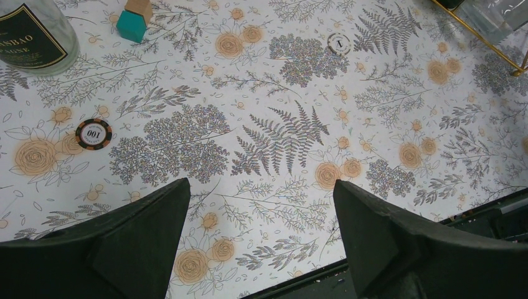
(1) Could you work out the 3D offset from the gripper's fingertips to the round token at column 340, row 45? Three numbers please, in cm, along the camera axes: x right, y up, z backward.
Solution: 12.3, 19.1, -28.0
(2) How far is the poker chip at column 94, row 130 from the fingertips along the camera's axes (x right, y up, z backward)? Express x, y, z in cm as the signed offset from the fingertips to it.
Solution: -20.6, 4.5, -17.4
